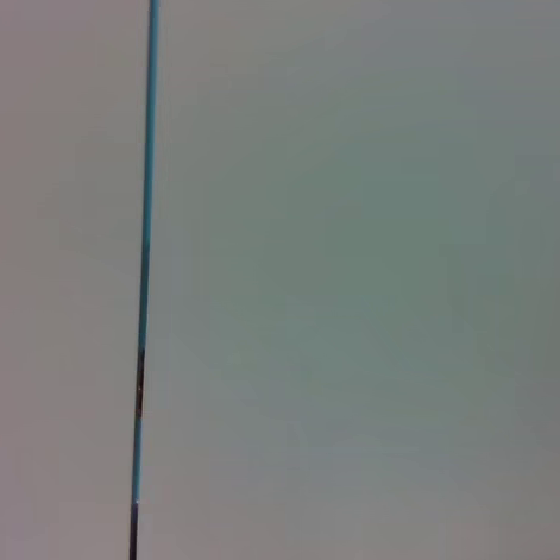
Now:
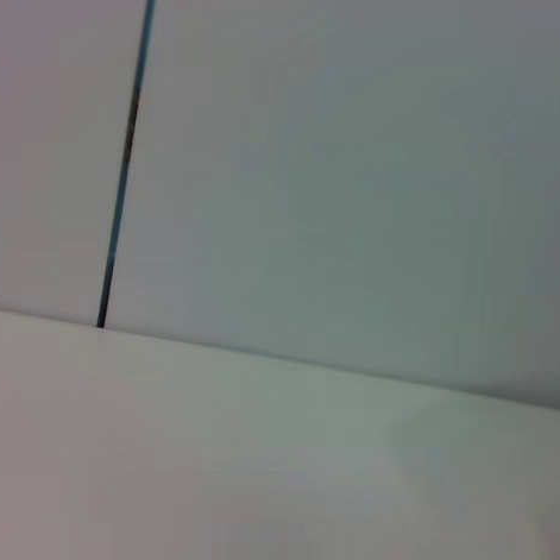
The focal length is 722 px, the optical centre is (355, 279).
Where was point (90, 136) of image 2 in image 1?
[103, 410]
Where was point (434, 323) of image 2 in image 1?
[456, 516]
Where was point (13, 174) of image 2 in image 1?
[34, 457]
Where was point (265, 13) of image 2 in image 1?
[250, 276]
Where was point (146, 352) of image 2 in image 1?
out of view
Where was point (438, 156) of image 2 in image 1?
[429, 364]
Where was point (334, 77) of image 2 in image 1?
[321, 316]
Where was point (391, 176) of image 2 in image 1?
[389, 390]
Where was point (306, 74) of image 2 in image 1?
[294, 318]
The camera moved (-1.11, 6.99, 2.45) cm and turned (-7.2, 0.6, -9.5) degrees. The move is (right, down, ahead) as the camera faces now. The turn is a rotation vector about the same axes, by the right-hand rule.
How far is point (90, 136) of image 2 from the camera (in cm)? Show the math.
Match in image 1: (103, 410)
Lens distortion: small
Without the rotation = (103, 410) rotated by (7.2, -0.6, 9.5) degrees = (87, 275)
Disparity in y = 275 - 136 = 139 px
Pixels from centre = 275 - 279 = -4 px
Depth = (focal length * move down - pixels from centre * move ahead) / disparity = (722 * 6.99 - (-4) * 2.45) / 139 = (5046.78 - (-9.8)) / 139 = 5056.58 / 139 = 36.4 cm
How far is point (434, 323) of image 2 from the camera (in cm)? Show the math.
Match in image 1: (456, 516)
Lens distortion: small
Without the rotation = (456, 516) rotated by (7.2, -0.6, 9.5) degrees = (413, 431)
Disparity in y = 431 - 323 = 108 px
Pixels from centre = 431 - 279 = 152 px
Depth = (focal length * move down - pixels from centre * move ahead) / disparity = (722 * 6.99 - 152 * 2.45) / 108 = (5046.78 - 372.4) / 108 = 4674.38 / 108 = 43.3 cm
